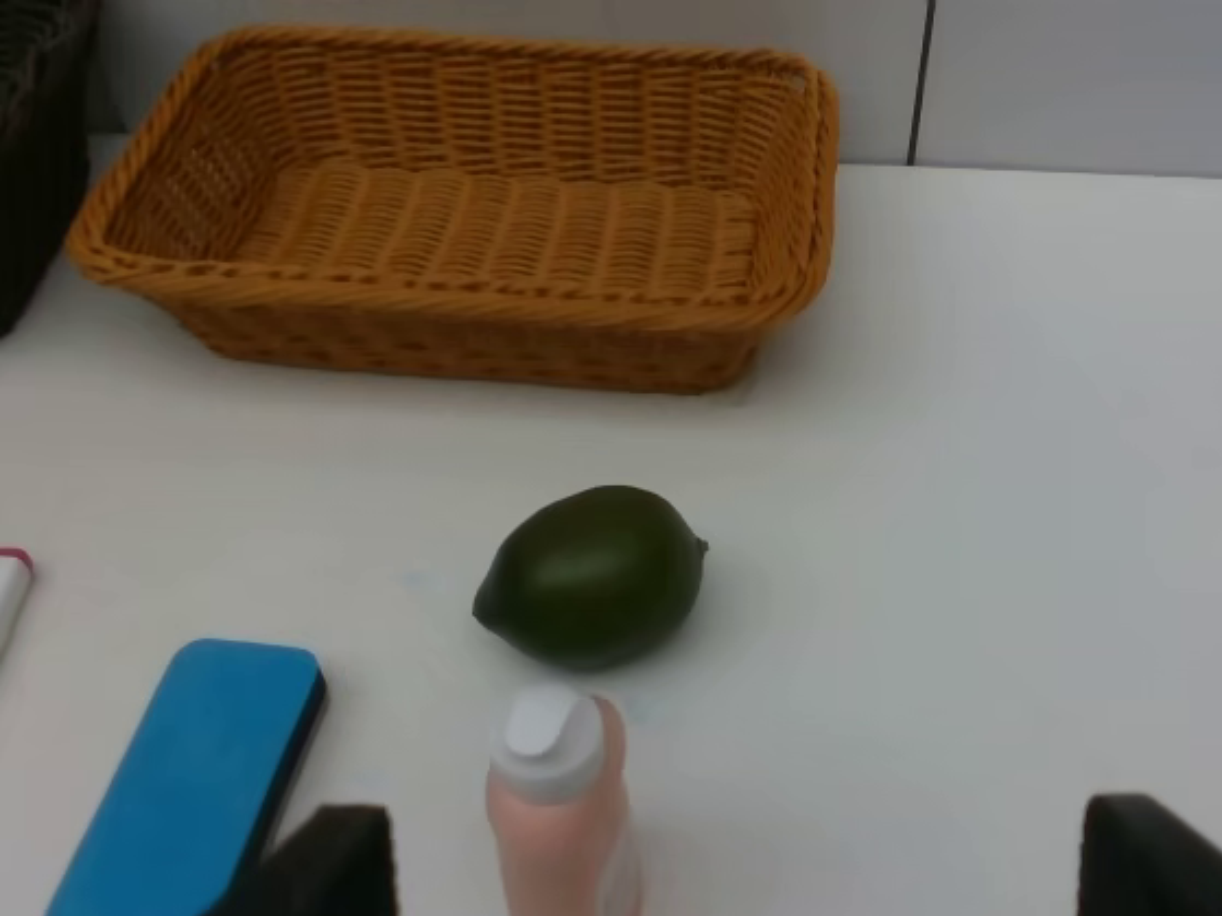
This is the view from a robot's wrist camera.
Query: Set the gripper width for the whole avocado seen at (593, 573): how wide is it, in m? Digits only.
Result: 0.063
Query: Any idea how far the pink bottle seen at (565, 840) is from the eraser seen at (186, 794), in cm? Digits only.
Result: 15.0
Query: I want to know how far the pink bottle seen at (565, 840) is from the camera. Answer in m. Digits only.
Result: 0.311
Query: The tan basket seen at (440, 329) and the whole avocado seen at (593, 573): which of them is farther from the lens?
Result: tan basket
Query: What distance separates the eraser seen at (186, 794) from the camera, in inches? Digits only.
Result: 15.7
